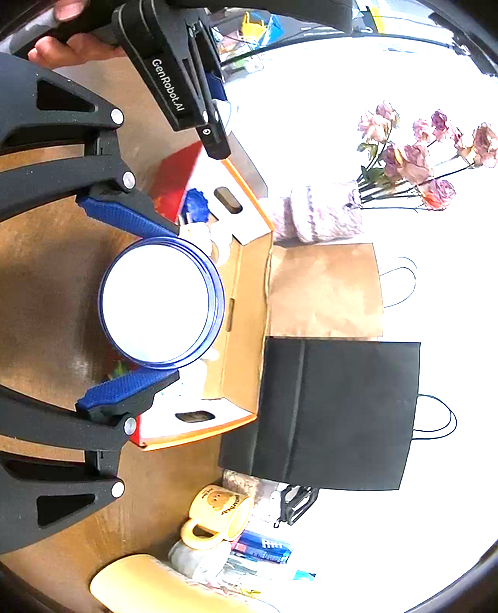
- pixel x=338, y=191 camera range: 15.5 inches
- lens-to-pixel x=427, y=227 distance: 15.6 inches
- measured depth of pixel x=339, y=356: 13.3 inches
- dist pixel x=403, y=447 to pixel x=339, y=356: 7.6 inches
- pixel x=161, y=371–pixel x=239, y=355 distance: 10.6 inches
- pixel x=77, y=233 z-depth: 6.7 inches
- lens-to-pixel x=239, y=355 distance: 14.7 inches
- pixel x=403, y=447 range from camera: 9.5 inches
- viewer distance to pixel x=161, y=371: 4.4 inches
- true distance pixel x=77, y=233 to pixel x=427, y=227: 25.2 inches
